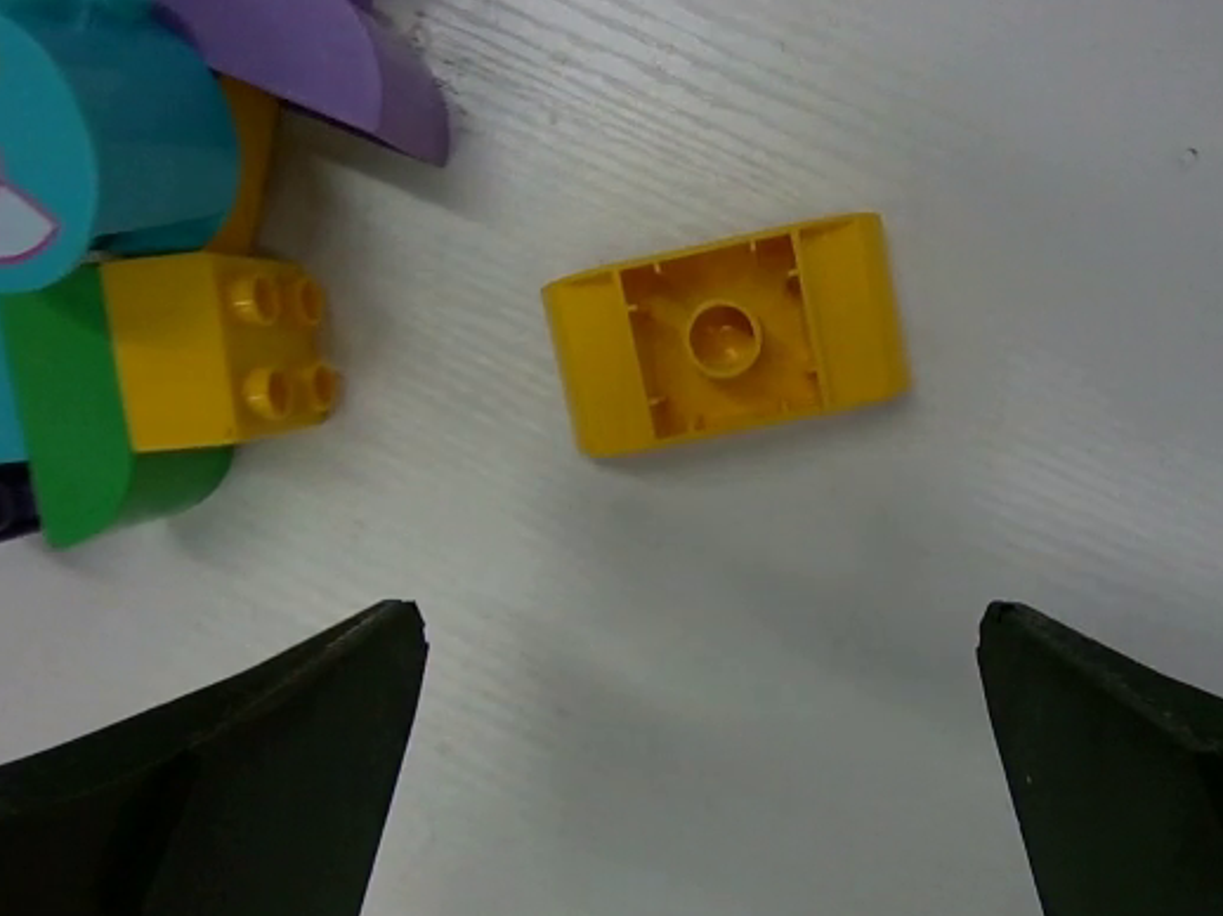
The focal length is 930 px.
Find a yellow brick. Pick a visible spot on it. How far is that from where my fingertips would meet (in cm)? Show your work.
Where the fingertips would meet: pixel (695, 622), depth: about 14.9 cm
Yellow brick: pixel (213, 331), depth: about 15.0 cm
Forward = object depth - fingertip depth = 15.0 - 14.9 = 0.1 cm
Right of the fingertips: about -7.8 cm
Down from the fingertips: about -4.7 cm
Total distance = sqrt(forward^2 + right^2 + down^2) = sqrt(0.1^2 + (-7.8)^2 + (-4.7)^2) = 9.1 cm
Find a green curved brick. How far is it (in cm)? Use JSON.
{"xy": [97, 485], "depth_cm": 15.6}
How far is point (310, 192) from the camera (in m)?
0.175
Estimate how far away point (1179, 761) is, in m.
0.086
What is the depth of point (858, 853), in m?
0.190
